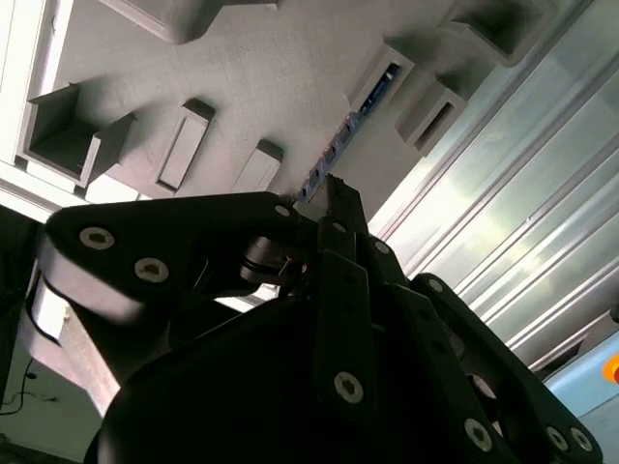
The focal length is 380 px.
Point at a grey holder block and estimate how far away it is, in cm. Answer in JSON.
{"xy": [196, 115], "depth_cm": 21.5}
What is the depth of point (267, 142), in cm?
23.3
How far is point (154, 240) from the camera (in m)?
0.083
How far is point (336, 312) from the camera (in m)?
0.083
